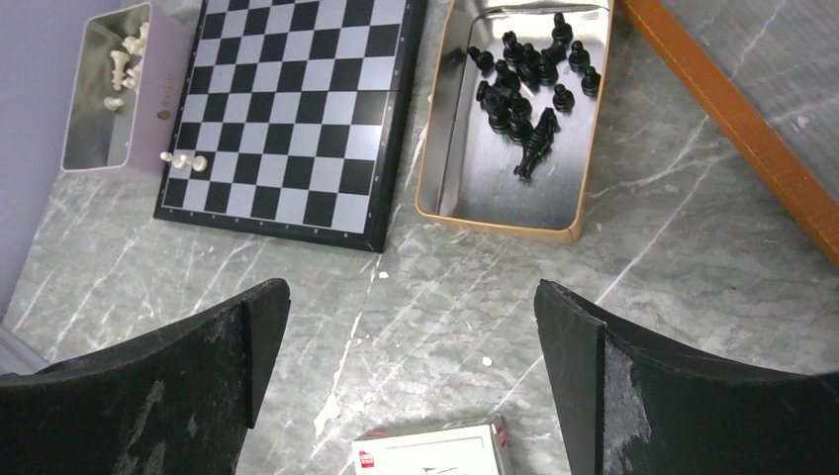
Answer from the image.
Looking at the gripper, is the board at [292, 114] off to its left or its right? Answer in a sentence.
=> To line up with the board at [292, 114], the gripper must shift left.
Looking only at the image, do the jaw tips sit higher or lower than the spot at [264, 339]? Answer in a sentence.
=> The jaw tips are higher in the image.
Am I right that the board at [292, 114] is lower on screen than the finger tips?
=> No.
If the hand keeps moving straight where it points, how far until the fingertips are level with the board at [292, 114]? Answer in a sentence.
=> The forward distance from the fingertips along the tool axis to the board at [292, 114] is 10.8 inches.
